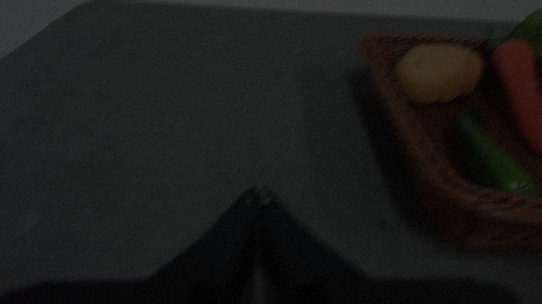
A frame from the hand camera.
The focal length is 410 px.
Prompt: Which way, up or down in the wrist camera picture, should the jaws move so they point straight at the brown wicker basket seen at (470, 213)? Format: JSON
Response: {"result": "down"}

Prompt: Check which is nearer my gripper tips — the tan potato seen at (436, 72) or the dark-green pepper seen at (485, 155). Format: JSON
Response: {"result": "dark-green pepper"}

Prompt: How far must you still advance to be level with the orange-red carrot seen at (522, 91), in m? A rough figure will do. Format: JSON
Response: {"result_m": 0.26}

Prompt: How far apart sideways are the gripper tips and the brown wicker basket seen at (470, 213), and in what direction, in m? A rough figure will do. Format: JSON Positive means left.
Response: {"left_m": -0.12}

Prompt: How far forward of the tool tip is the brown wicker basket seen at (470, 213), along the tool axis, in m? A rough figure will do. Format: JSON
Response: {"result_m": 0.09}

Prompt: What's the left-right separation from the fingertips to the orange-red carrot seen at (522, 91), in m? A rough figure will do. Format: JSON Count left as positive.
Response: {"left_m": -0.25}

